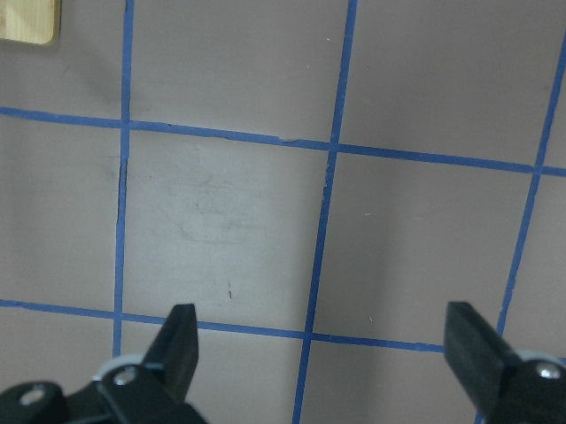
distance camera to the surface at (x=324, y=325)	20.4 inches
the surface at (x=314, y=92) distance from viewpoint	18.2 inches
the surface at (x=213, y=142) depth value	18.7 inches
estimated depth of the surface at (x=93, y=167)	19.0 inches
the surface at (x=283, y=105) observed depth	18.3 inches
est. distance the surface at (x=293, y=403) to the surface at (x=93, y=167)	15.2 inches
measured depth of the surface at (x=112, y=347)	20.9 inches
